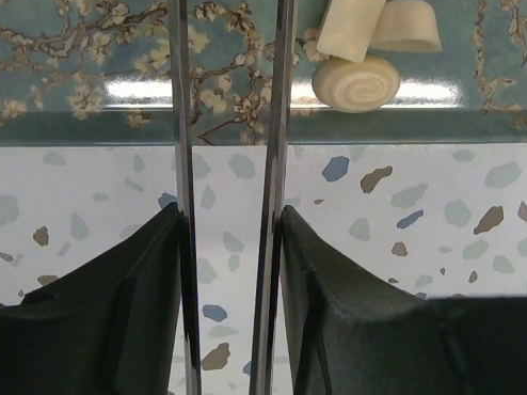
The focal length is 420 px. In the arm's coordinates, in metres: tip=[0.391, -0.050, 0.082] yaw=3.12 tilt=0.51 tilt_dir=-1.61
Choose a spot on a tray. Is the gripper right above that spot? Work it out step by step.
Tray: pixel (35, 1)
Going straight down, the gripper lands at: (235, 148)
Gap right in the image ≈ -0.085 m
Gap up in the image ≈ 0.071 m
Image right, in the arm's axes = (cos(yaw), sin(yaw)) = (cos(3.12), sin(3.12)) = (-1.000, 0.022)
Image up, in the arm's axes = (-sin(yaw), cos(yaw)) = (-0.022, -1.000)
Move = gap right × image right + gap up × image up = -0.085 × (-1.000, 0.022) + 0.071 × (-0.022, -1.000) = (0.083, -0.073) m
Goal = tip + move = (0.391, -0.050) + (0.083, -0.073) = (0.474, -0.123) m
Length of the move = √(0.083² + (-0.073)²) = 0.111 m
Lined up (within 0.02 m)? 0.111 ≥ 0.02, so no
